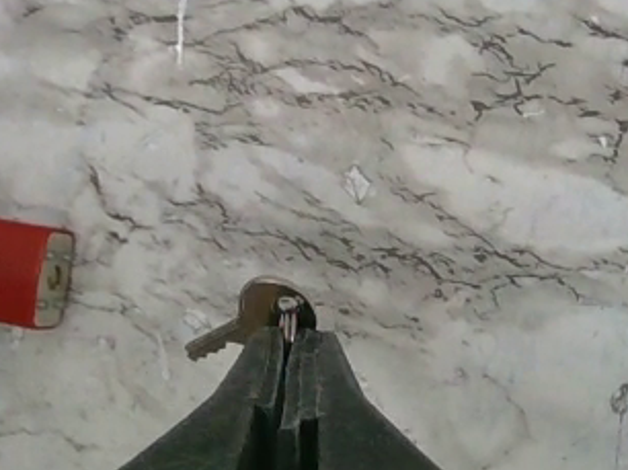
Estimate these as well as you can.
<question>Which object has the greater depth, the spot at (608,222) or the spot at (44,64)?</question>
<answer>spot at (44,64)</answer>
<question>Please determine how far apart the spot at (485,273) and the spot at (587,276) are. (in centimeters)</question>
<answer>2.9</answer>
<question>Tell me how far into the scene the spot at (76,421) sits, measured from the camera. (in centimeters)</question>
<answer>27.4</answer>
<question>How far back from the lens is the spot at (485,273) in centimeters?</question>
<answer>23.9</answer>
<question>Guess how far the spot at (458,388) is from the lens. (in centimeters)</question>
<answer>24.0</answer>
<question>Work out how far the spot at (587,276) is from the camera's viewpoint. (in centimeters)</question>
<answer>23.1</answer>
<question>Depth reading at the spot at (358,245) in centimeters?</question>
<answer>24.9</answer>
